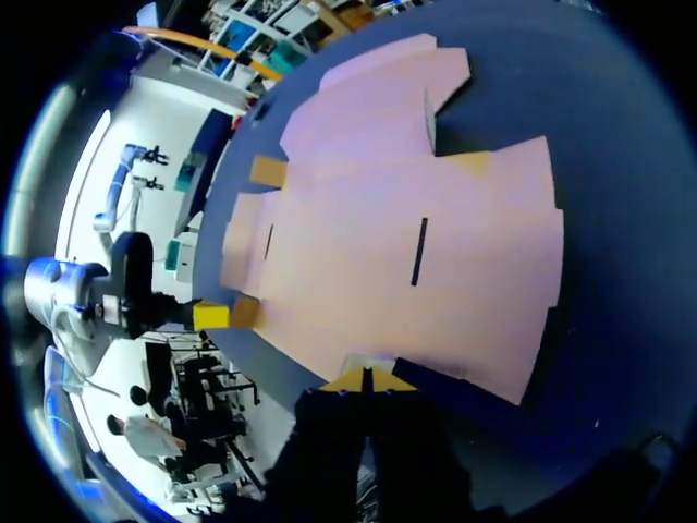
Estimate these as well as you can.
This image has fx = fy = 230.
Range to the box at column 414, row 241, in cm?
Approximately 14.2cm.

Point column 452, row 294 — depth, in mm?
Point column 452, row 294 sits about 123mm away.

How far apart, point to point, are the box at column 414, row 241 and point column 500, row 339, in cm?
7.9cm or so.

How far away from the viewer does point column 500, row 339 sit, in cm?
I'd estimate 10.3cm.

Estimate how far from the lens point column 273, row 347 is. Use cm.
I'd say 22.9cm.

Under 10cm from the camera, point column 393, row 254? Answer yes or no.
No

